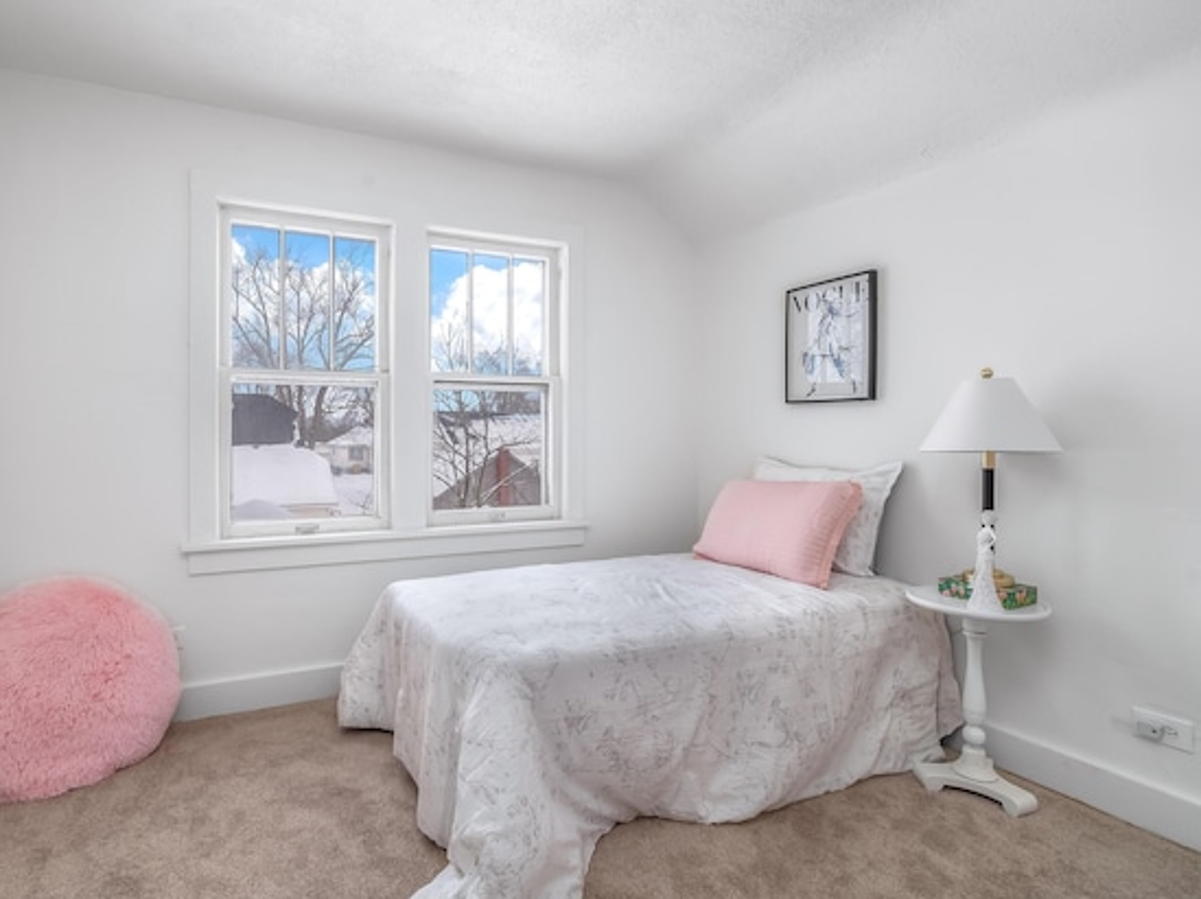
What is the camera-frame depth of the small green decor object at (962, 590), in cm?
213.7
